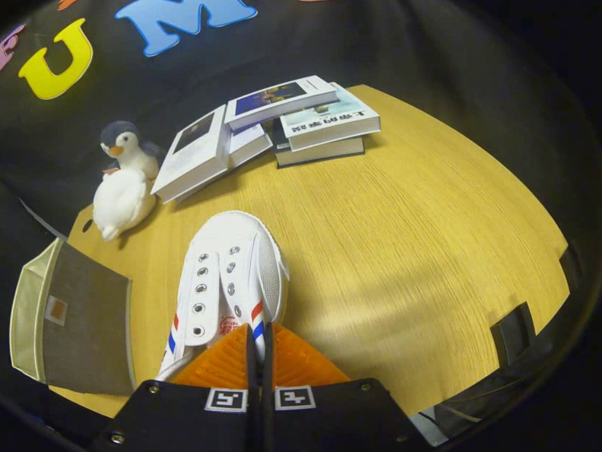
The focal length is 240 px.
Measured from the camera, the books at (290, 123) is 402 mm away.
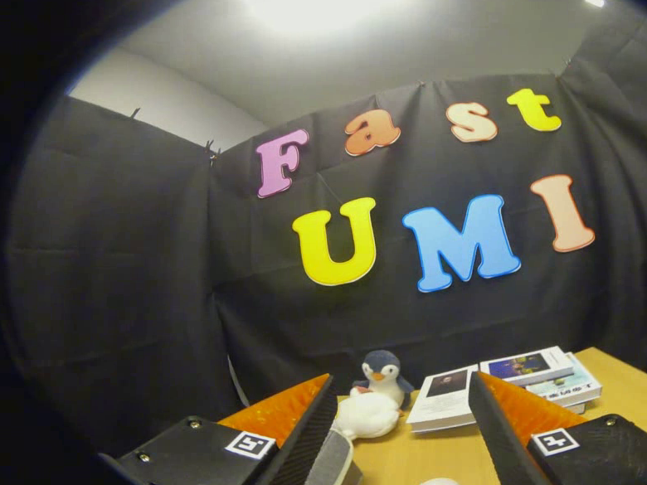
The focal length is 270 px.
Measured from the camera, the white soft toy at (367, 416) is 486 mm away.
